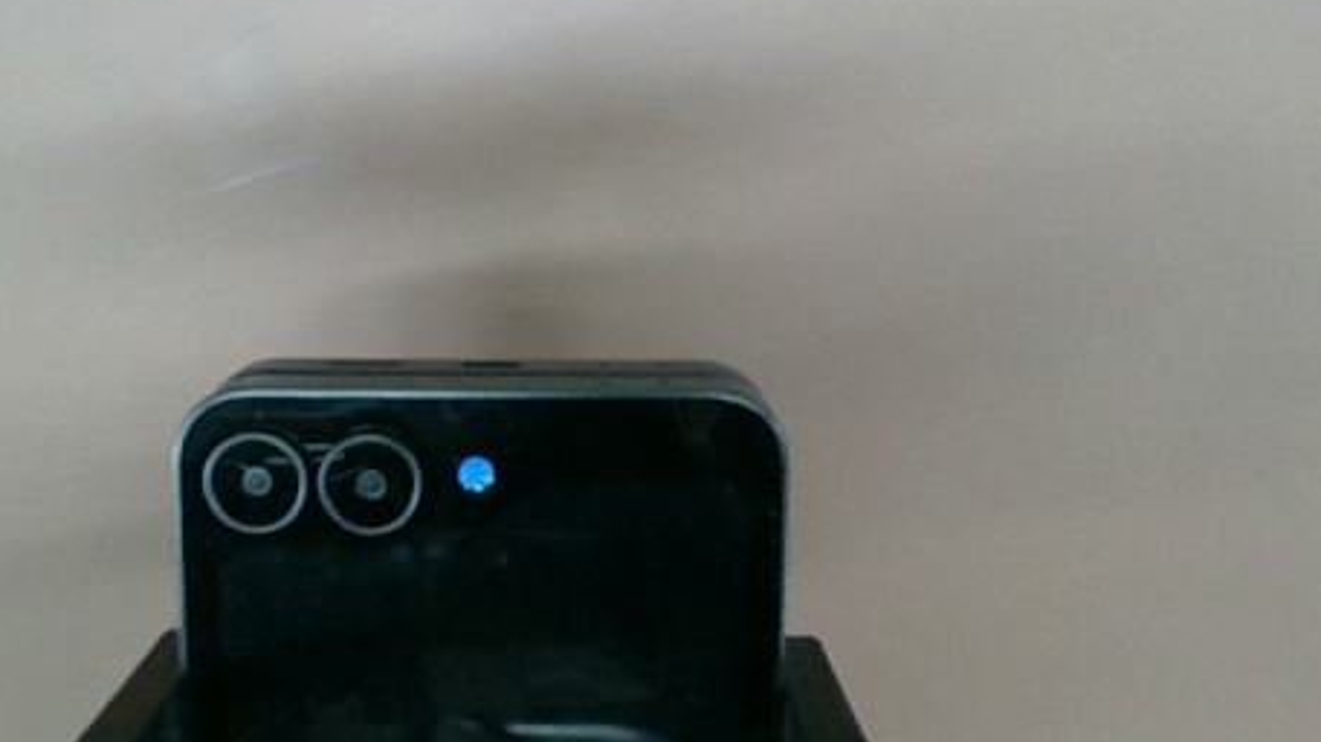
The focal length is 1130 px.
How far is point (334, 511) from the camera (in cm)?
13.6
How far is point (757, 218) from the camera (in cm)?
25.7
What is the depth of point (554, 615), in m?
0.137
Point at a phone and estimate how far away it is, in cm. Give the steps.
Location: (485, 630)
Endpoints: (183, 646), (780, 646)
Apparent span = 780 − 183 = 597 px
True span ≈ 7.4 cm
Depth = focal length × true span / apparent span = 1130 × 7.4 / 597 = 14.0 cm
